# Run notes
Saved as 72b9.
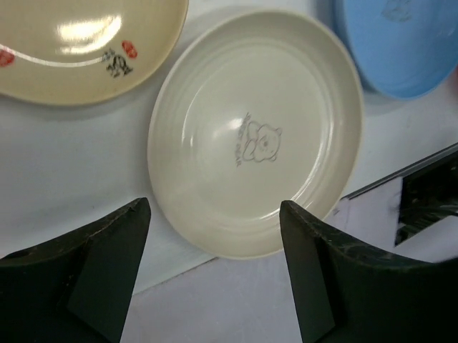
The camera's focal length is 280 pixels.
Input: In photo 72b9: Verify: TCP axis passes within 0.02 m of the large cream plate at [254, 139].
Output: No.
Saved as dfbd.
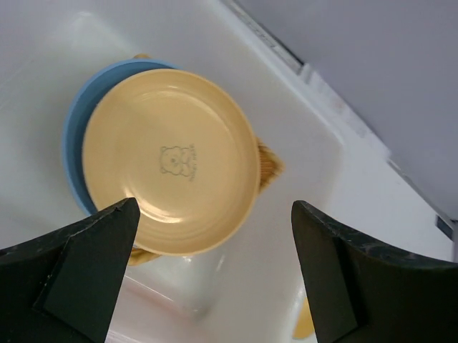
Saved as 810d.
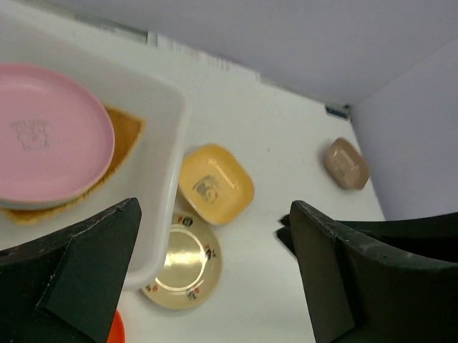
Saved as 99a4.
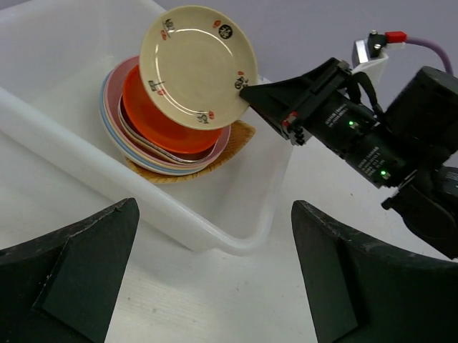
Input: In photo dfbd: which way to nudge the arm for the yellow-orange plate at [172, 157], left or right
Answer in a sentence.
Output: I'm going with left.
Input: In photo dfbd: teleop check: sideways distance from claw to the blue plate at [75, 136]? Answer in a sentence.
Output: That's 0.123 m to the left.
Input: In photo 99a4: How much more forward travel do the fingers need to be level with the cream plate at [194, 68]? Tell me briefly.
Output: About 0.252 m, forward only.
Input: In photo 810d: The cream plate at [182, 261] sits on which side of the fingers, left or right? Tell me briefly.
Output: Left.
